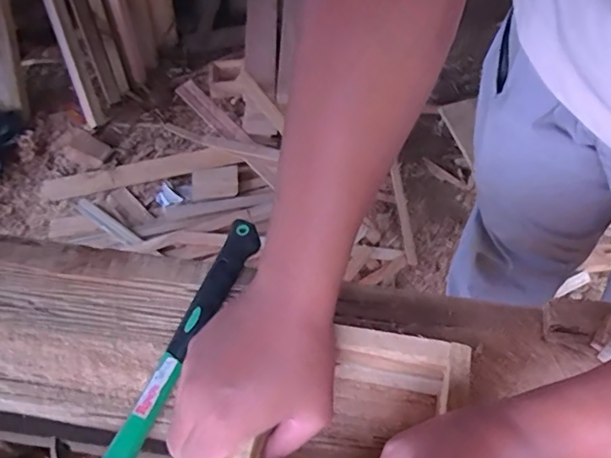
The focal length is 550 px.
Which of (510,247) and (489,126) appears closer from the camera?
(489,126)

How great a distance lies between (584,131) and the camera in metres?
0.502

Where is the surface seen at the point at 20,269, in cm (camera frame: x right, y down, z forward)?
(-26.6, 3.8, 52.4)

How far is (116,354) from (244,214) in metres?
0.898

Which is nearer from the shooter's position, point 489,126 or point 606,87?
point 606,87

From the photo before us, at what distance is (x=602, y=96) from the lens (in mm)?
460

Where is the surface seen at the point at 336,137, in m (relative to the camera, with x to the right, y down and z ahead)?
(0.019, -0.055, 0.335)

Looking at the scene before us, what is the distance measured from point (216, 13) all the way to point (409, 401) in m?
1.536

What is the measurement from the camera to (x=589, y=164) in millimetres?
552

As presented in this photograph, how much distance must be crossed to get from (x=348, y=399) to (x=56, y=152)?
1288 mm

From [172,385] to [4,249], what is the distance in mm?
230

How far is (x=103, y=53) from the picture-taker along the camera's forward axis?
1.585 m

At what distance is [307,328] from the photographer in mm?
358

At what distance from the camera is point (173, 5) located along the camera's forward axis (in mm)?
1643

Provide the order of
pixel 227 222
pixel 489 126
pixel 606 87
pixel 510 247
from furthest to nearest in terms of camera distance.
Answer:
pixel 227 222
pixel 510 247
pixel 489 126
pixel 606 87

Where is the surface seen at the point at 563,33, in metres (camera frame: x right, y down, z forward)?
(0.222, -0.168, 0.469)

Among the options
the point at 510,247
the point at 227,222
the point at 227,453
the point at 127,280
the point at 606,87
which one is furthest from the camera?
the point at 227,222

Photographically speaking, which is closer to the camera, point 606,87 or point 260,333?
point 260,333

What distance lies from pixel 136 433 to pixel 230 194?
3.378ft

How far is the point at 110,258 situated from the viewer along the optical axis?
52.0cm

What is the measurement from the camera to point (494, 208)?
0.689 m

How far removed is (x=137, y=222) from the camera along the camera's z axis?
1352mm

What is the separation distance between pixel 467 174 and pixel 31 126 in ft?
3.838
